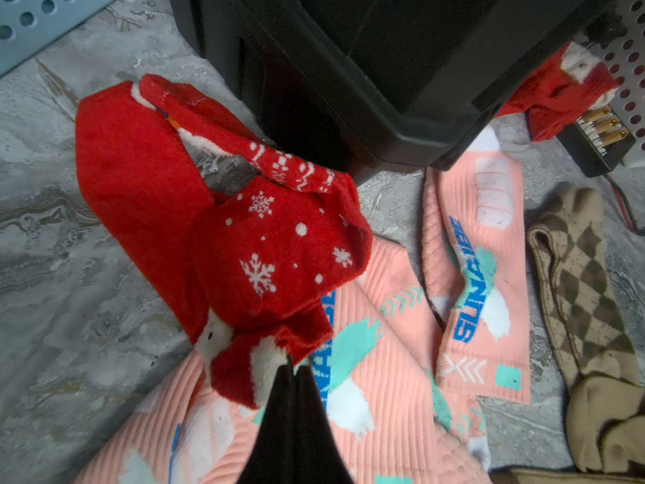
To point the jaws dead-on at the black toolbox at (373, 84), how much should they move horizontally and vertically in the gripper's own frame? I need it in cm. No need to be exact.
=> 3 cm right, 9 cm up
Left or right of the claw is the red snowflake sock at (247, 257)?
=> Left
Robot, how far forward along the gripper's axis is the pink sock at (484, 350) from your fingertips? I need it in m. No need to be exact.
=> 0.08 m
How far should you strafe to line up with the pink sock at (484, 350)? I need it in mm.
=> 136 mm right
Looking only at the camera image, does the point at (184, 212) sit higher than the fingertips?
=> Yes
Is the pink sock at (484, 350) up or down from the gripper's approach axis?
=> Down
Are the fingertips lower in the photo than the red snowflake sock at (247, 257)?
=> Yes
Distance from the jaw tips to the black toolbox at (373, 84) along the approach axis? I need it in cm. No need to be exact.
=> 5 cm
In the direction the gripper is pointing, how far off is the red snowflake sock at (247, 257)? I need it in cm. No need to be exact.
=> 6 cm
